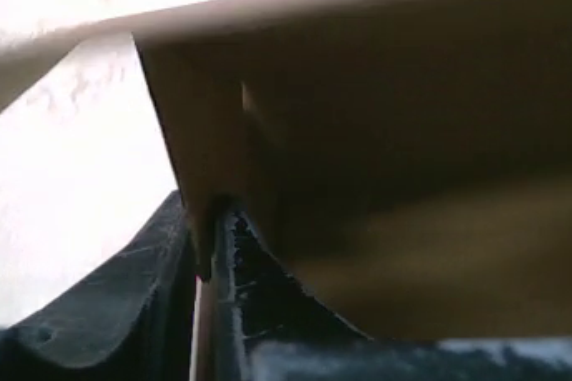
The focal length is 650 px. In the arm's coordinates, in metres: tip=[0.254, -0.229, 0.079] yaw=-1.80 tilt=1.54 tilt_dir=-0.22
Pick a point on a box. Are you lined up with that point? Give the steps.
Box: pixel (506, 140)
Spot straight below the gripper: (209, 210)
Offset right in the image ≈ 0.073 m
Offset up in the image ≈ 0.029 m
Image right, in the arm's axes = (cos(yaw), sin(yaw)) = (cos(-1.80), sin(-1.80)) = (-0.227, -0.974)
Image up, in the arm's axes = (-sin(yaw), cos(yaw)) = (0.974, -0.227)
Move = offset right × image right + offset up × image up = 0.073 × (-0.227, -0.974) + 0.029 × (0.974, -0.227) = (0.012, -0.078) m
New position = tip + move = (0.254, -0.229) + (0.012, -0.078) = (0.266, -0.307) m
Distance to move = √(0.012² + (-0.078)²) = 0.079 m
Lined up (within 0.02 m)? 0.079 ≥ 0.02, so no
